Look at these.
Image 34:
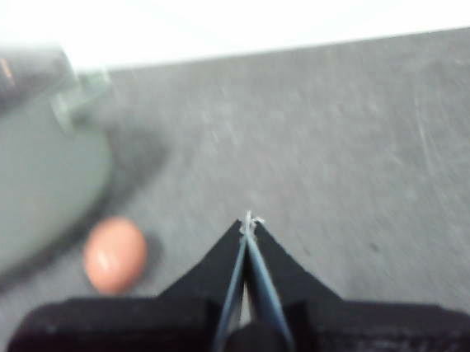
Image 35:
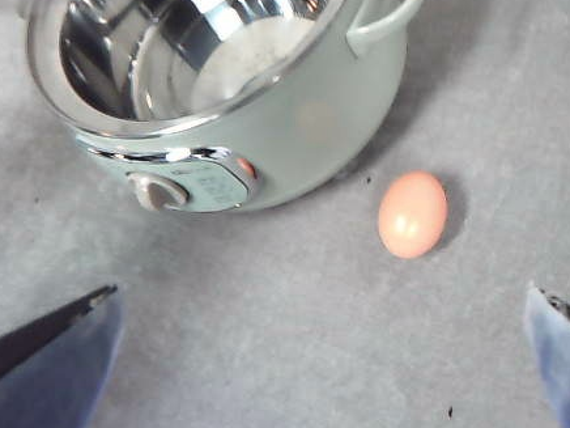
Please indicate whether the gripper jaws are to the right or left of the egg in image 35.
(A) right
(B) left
B
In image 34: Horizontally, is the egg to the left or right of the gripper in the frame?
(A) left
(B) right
A
